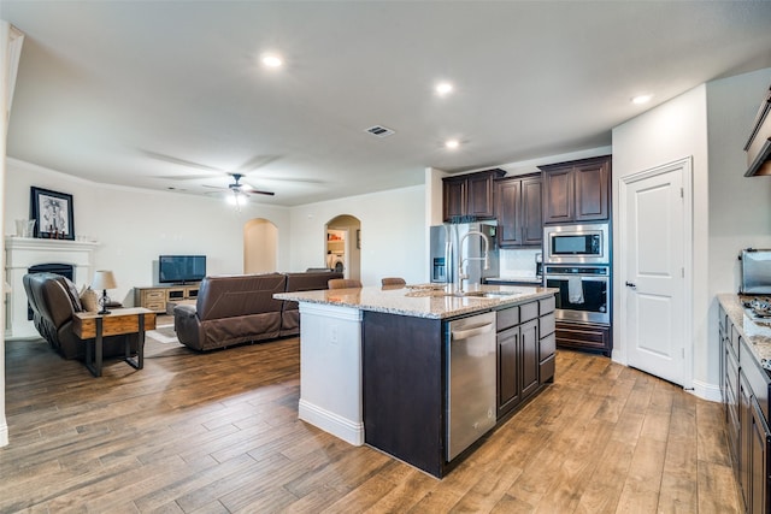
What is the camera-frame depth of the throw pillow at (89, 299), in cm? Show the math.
Edges: (88, 286), (88, 312)
Real span across the line of sight ~ 29.4 cm
Span in pixels = 312 - 286 = 26 px
Focal length ~ 360 px
Distance = focal length * real span / span in pixels = 360 * 29.4 / 26 = 407.1 cm
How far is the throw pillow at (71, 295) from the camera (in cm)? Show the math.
Edges: (61, 276), (83, 310)
Real span across the line of sight ~ 45.5 cm
Span in pixels = sqrt((83 - 61)**2 + (310 - 276)**2) = 40 px
Distance = focal length * real span / span in pixels = 360 * 45.5 / 40 = 409.5 cm
